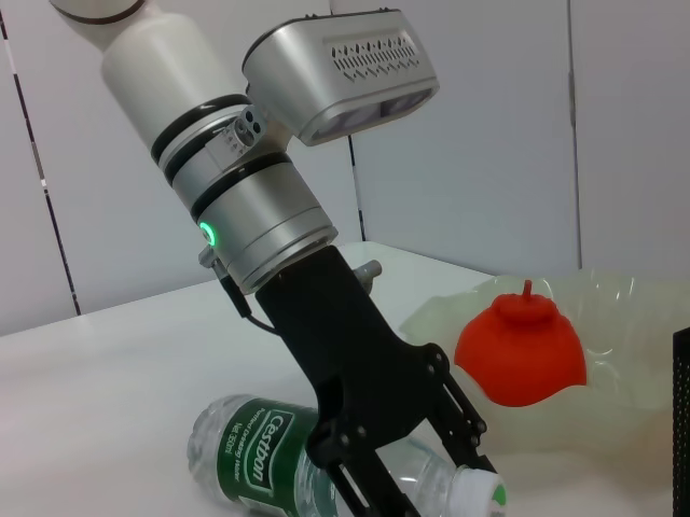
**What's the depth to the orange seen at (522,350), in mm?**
439 mm

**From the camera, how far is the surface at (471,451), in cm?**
31.4 cm

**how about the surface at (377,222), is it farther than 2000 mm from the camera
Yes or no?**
No

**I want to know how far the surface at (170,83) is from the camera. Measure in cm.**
30.1 cm

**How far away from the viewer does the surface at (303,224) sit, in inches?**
11.6 in

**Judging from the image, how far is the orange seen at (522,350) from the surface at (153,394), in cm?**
32.5 cm

